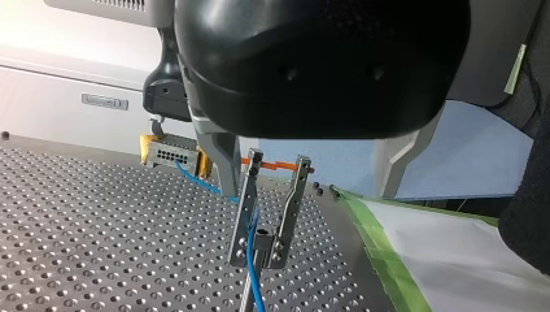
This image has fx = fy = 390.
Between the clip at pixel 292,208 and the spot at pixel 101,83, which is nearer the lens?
clip at pixel 292,208

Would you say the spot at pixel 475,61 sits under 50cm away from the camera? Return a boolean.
false

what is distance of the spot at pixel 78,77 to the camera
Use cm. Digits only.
102.7

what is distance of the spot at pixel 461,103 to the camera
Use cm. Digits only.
111.0

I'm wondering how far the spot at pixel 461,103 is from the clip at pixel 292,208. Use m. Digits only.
1.055

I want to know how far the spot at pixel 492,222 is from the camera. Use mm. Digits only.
722

